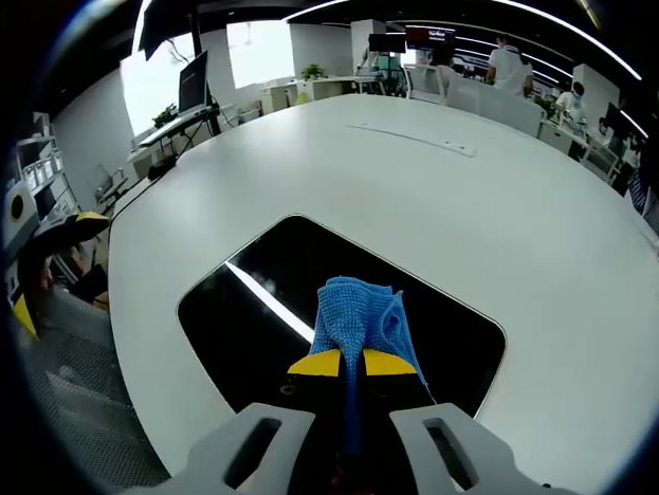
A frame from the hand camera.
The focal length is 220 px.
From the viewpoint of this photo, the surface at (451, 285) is 15 cm away.
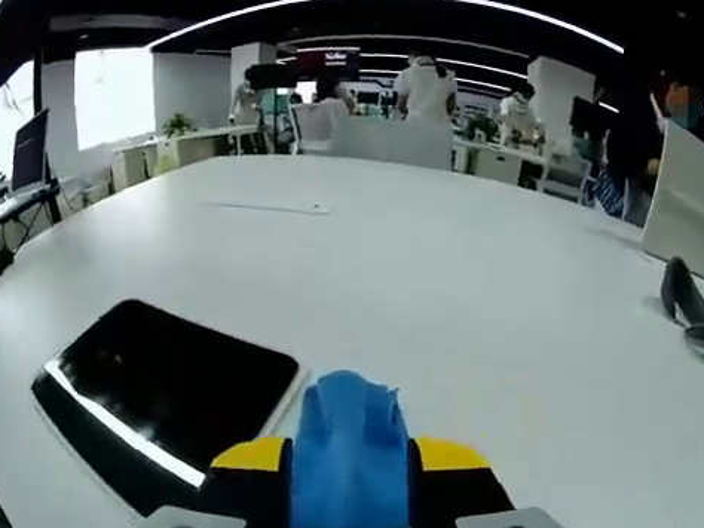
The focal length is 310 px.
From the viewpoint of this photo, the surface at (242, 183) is 75 cm away.
